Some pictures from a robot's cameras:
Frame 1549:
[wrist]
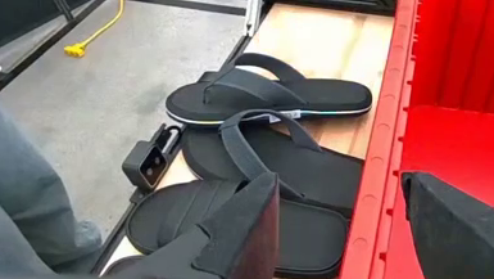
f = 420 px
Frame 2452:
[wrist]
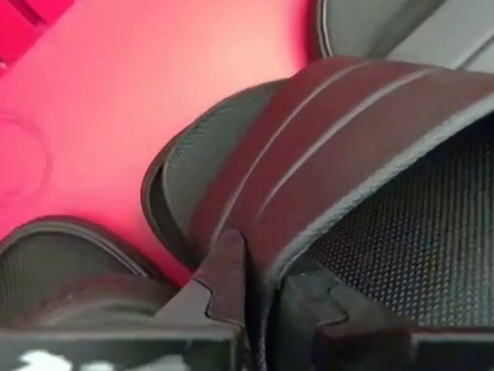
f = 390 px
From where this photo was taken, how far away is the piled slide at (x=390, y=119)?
0.099 metres.
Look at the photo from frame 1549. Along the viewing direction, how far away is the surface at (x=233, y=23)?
2.244 metres.
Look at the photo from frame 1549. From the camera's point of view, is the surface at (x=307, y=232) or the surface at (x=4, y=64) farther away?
The surface at (x=4, y=64).
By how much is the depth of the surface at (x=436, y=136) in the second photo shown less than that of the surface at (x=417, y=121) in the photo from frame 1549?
0.467 metres.
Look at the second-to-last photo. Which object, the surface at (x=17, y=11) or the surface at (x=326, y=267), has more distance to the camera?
The surface at (x=17, y=11).
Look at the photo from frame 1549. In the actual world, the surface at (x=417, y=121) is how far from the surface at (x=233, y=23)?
1.817 metres.
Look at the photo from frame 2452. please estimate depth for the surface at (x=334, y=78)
0.129 metres.
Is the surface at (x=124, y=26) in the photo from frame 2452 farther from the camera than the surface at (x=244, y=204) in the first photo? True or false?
True.
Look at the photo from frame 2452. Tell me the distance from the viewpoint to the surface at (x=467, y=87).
0.096 metres.
